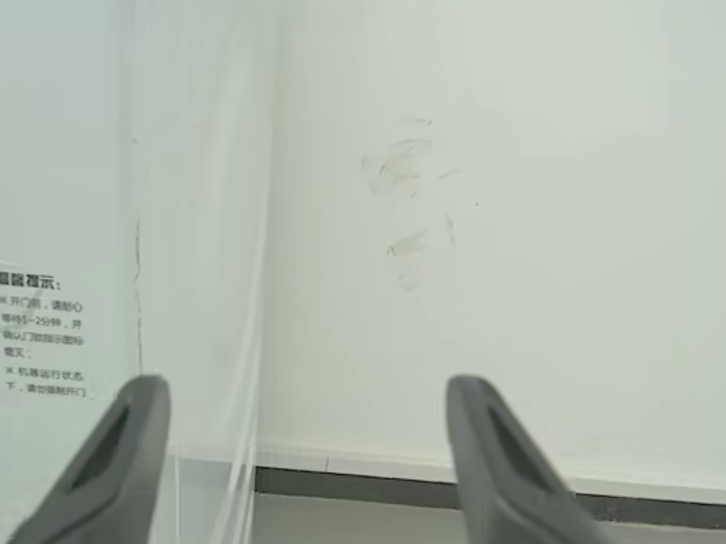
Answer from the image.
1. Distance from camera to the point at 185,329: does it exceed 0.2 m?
yes
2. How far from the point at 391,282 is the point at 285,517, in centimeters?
34.7 cm
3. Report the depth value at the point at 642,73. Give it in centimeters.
81.6 cm
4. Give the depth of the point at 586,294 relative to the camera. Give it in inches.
34.9 in
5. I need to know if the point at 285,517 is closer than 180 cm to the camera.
yes
